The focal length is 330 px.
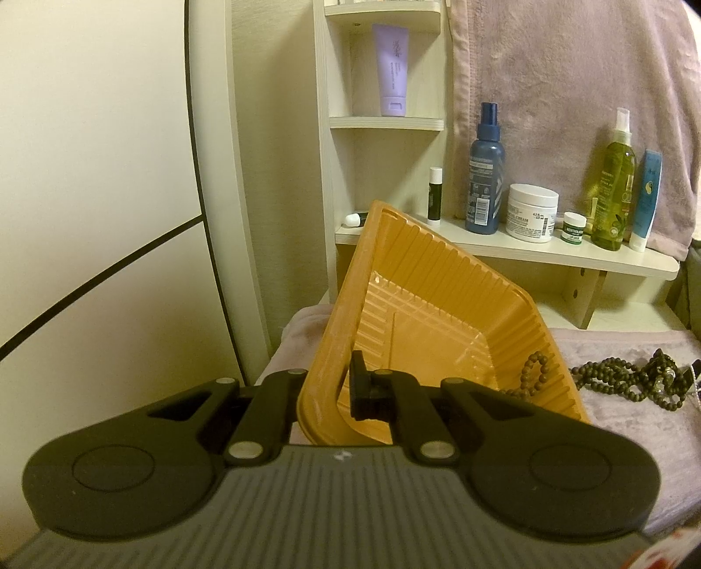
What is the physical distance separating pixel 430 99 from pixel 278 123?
235 millimetres

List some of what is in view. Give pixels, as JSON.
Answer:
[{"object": "orange tray", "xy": [438, 307]}, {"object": "bead string", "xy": [532, 377]}]

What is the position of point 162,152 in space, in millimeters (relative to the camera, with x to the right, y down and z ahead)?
(-261, -184, 391)

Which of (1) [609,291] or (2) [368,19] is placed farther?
(1) [609,291]

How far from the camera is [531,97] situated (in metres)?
0.319

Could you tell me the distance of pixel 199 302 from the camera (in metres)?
0.495

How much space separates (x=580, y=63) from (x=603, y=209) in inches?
8.02

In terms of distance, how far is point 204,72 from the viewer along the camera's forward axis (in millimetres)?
424

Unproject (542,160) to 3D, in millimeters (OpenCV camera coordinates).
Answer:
(264, -158, 353)

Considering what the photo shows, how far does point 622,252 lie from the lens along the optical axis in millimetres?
333

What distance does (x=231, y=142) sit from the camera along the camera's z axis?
0.451 metres

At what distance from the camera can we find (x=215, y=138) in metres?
0.453

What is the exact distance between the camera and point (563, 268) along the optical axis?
0.426m

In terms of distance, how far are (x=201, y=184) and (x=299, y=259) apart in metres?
0.210

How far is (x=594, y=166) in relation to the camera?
1.077ft

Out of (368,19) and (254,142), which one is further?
(254,142)

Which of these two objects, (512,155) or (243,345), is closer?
(512,155)

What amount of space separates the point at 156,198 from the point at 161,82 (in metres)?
0.181
